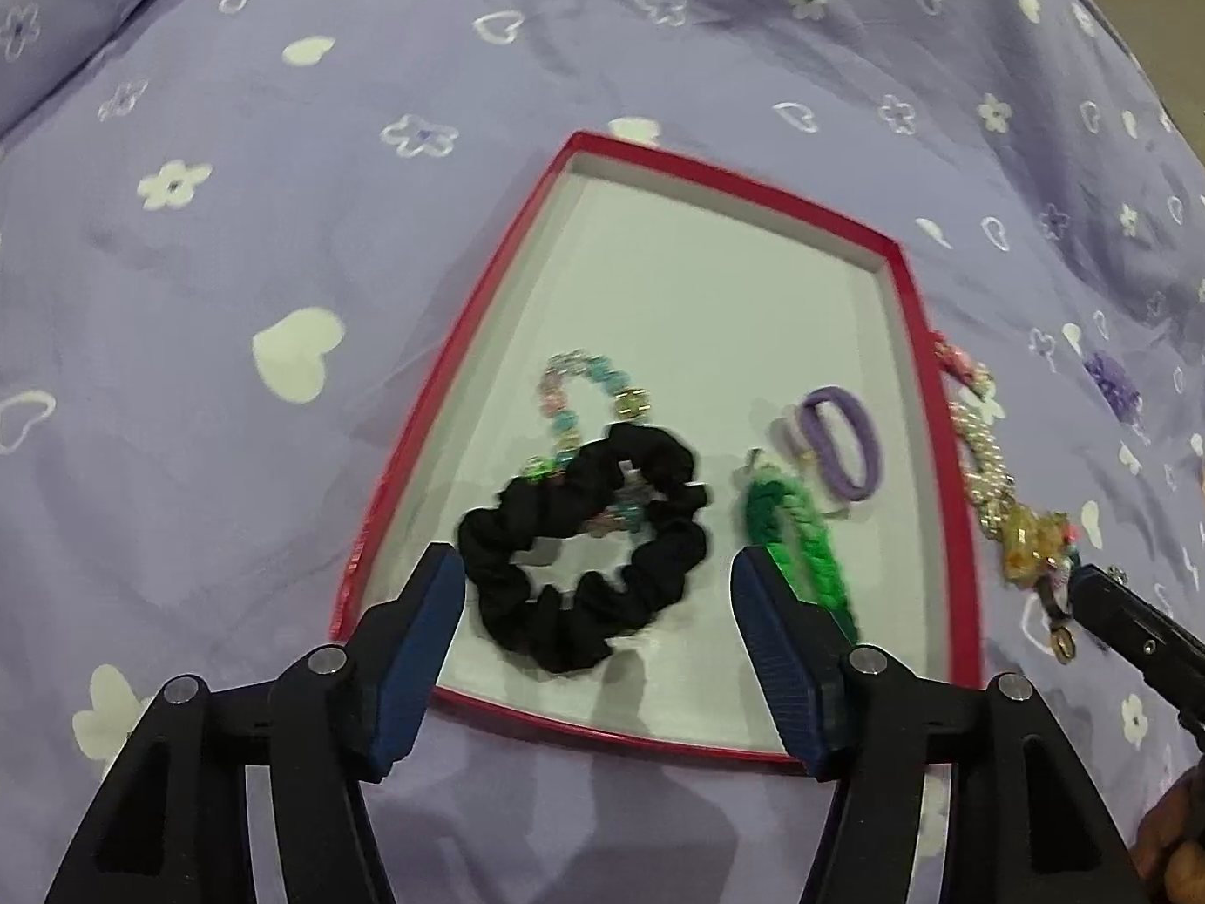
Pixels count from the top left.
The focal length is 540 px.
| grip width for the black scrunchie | 53 millimetres |
